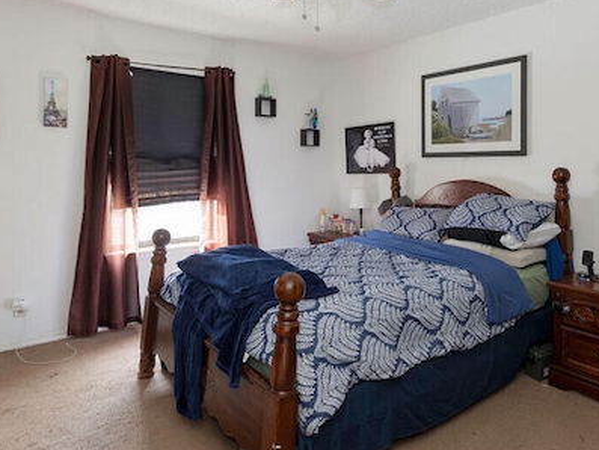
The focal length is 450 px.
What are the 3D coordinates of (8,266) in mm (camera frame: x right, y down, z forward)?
(-2102, 285, 3356)

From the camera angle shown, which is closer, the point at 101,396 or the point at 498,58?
the point at 101,396

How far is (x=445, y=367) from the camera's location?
2.31m

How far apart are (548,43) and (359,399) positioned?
9.10 feet

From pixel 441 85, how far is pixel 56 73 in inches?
123

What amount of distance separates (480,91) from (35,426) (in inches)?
145

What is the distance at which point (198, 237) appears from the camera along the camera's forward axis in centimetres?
423

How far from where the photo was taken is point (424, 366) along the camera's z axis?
2215 mm

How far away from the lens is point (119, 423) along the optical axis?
2.49 meters

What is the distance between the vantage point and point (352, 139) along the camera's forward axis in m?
4.72

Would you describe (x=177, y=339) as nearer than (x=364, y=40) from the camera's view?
Yes

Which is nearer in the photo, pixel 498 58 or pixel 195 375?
pixel 195 375

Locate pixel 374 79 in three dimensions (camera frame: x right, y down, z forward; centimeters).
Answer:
(78, -150, 444)

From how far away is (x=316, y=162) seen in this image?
4846 millimetres

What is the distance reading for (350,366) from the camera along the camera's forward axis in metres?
1.90

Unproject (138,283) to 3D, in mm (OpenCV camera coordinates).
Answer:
(-1334, 466, 3827)

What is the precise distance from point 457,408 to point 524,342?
0.72 m

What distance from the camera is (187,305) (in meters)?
2.46

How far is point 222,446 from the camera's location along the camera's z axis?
2.27 m

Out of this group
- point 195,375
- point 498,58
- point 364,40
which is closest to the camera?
point 195,375

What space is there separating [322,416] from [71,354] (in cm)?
232

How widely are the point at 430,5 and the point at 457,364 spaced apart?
8.10ft

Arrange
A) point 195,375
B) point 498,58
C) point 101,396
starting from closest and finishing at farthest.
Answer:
point 195,375
point 101,396
point 498,58
